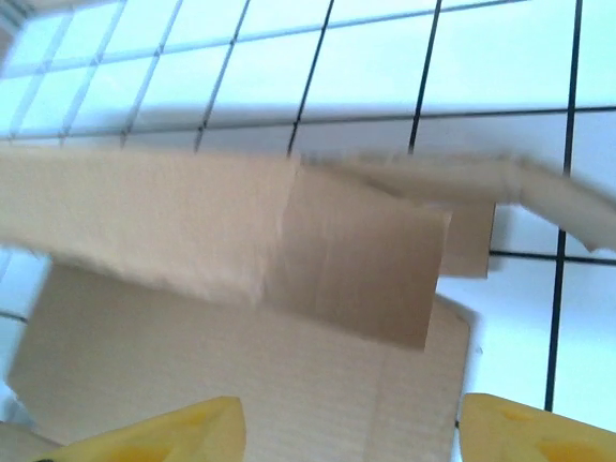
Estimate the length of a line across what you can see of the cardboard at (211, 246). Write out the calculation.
True size ~ 4.7 cm
Edges: (200, 297), (233, 154)
Apparent size = sqrt((233 - 200)**2 + (297 - 154)**2) = 147 px
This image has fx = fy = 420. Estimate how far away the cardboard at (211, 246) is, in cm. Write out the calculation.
Depth = focal length * true size / apparent size = 420 * 4.7 / 147 = 13.4 cm
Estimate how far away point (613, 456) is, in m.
0.064
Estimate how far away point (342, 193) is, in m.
0.130
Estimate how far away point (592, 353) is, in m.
0.217
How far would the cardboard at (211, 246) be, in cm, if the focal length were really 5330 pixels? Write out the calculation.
Depth = focal length * true size / apparent size = 5330 * 4.7 / 147 = 170.4 cm
